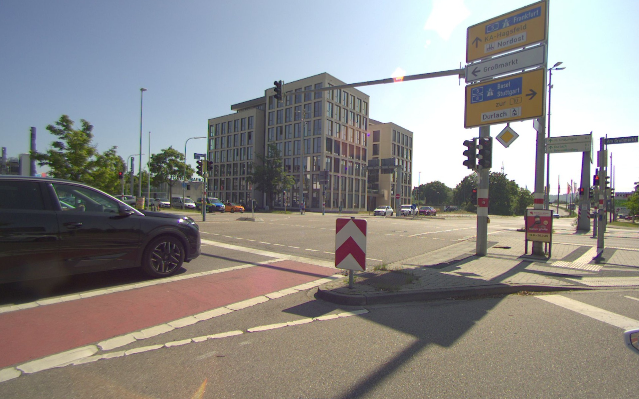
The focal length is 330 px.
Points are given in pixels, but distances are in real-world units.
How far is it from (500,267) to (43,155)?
92.6 ft

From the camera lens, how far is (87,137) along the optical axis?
2518 centimetres

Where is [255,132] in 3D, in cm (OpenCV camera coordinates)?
(-1577, -1587, 7780)

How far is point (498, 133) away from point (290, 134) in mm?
63271

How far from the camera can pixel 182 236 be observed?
20.2 feet

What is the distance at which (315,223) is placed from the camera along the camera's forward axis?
17.7 meters

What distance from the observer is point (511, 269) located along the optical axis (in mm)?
6941

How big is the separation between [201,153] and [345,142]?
183 feet

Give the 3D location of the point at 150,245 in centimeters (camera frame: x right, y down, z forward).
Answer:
(-299, 73, 570)

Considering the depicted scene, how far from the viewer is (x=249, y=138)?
7872 cm

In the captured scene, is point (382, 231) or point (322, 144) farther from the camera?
point (322, 144)

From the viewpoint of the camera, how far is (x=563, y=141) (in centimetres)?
924

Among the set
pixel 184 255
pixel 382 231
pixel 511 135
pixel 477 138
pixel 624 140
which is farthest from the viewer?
pixel 382 231

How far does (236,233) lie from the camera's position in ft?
40.6

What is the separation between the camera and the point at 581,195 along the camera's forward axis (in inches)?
966

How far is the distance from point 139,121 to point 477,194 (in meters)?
28.0

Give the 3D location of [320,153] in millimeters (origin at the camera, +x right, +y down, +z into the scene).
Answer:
(-201, -9230, 64747)

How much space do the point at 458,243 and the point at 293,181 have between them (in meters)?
59.4

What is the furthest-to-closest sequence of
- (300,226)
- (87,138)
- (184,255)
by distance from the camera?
(87,138) → (300,226) → (184,255)

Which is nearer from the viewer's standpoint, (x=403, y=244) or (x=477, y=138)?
(x=477, y=138)

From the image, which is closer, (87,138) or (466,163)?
(466,163)

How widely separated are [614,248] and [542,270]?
5139 mm

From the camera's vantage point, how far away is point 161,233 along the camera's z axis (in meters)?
5.92
